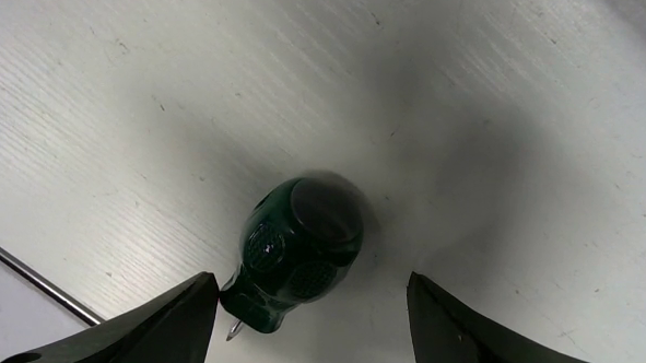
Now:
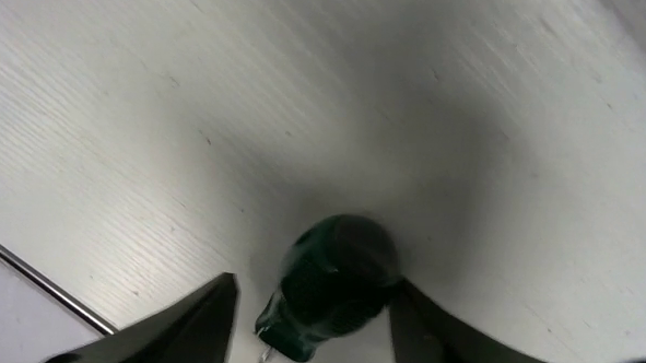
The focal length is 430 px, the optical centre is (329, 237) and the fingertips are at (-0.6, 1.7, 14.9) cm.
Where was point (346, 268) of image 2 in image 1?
[303, 230]
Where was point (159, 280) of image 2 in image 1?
[129, 259]
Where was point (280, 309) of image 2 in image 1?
[242, 278]
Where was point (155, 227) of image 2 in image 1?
[121, 204]
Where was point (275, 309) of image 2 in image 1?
[238, 278]
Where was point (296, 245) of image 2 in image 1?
[255, 210]
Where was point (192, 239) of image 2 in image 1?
[158, 214]
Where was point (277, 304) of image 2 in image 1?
[238, 272]
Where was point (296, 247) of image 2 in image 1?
[255, 212]
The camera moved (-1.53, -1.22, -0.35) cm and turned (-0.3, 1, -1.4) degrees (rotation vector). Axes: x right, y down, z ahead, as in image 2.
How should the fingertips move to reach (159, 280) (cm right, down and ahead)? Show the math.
In image 1: (129, 259)
Lens distortion: small
With the camera's turn undone = (129, 259) rotated by (0.3, -1, 1.4) degrees = (119, 252)
Shift in x = 119 - 159 = -40 px
Pixels from centre = 119 - 329 = -210 px
Depth = (focal length · move right - pixels from centre · move ahead) / shift = (430 · (-1.53) - (-210) · (-0.35)) / (-40) = (-657.9 - 73.5) / (-40) = -731.4 / (-40) = 18.3 cm
Right of the camera = (x - centre x) · depth / focal length = (159 - 329) · 18.3 / 430 = -7.2 cm
Down from the camera = (y - centre y) · depth / focal length = (280 - 237) · 18.3 / 430 = 1.8 cm
Offset = (right, down, depth) - fingertips = (-7.2, 1.8, 18.3) - (-0.6, 1.7, 14.9) = (-6.6, 0.1, 3.4) cm
Between the fingers? no
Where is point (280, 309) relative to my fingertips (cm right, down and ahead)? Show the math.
In image 1: (242, 278)
Lens distortion: small
With the camera's turn undone = (242, 278) rotated by (0.3, -1, 1.4) degrees = (233, 274)
Shift in x = 233 - 280 = -47 px
Pixels from centre = 233 - 329 = -96 px
Depth = (focal length · move right - pixels from centre · move ahead) / shift = (430 · (-1.53) - (-96) · (-0.35)) / (-47) = (-657.9 - 33.6) / (-47) = -691.5 / (-47) = 14.7 cm
Right of the camera = (x - centre x) · depth / focal length = (280 - 329) · 14.7 / 430 = -1.7 cm
Down from the camera = (y - centre y) · depth / focal length = (309 - 237) · 14.7 / 430 = 2.5 cm
Offset = (right, down, depth) - fingertips = (-1.7, 2.5, 14.7) - (-0.6, 1.7, 14.9) = (-1.1, 0.8, -0.2) cm
Between the fingers? yes
